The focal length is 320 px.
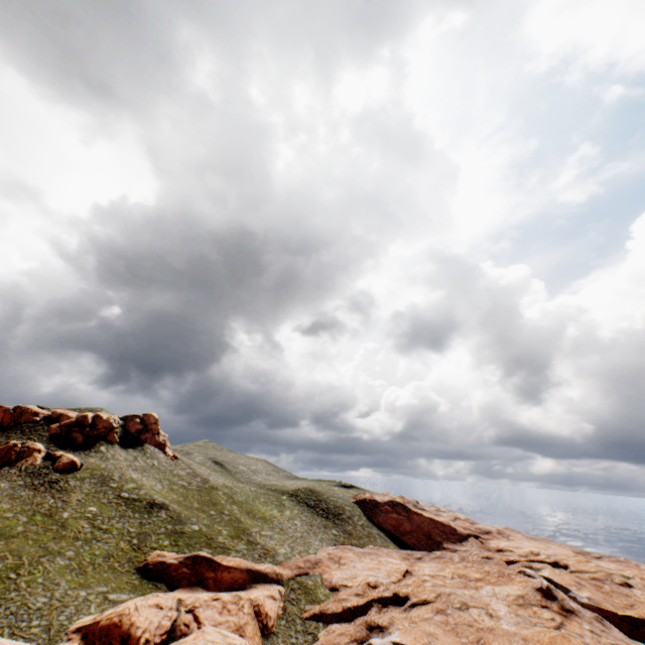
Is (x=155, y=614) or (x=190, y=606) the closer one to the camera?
(x=155, y=614)

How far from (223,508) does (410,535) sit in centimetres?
4093

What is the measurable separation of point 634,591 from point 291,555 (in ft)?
187

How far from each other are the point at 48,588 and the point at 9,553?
6880 mm

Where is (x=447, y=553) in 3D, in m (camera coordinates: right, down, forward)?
(22.58, 41.62, 58.03)

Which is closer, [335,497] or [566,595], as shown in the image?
[566,595]

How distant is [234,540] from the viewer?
49.6 metres

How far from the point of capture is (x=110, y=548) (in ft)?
132

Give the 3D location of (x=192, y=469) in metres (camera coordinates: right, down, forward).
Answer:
(-28.51, 32.28, 71.00)

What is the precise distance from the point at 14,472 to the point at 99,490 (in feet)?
39.5

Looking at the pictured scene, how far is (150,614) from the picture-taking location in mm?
29438

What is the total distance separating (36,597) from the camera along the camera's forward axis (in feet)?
98.0

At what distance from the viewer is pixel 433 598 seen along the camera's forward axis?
127ft

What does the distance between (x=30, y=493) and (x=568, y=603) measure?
7432 cm

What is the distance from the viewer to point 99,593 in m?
33.1

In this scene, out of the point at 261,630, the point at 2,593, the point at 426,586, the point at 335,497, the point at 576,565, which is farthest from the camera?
the point at 335,497

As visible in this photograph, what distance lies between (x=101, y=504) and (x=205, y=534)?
15.8 meters

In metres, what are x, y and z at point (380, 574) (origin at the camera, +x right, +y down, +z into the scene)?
(8.47, 36.91, 47.16)

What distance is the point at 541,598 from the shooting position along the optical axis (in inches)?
1706

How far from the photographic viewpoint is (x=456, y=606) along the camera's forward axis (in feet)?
124

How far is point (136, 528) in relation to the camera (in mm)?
45281

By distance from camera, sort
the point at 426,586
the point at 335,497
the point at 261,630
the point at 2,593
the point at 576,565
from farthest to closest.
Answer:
the point at 335,497 → the point at 576,565 → the point at 426,586 → the point at 261,630 → the point at 2,593
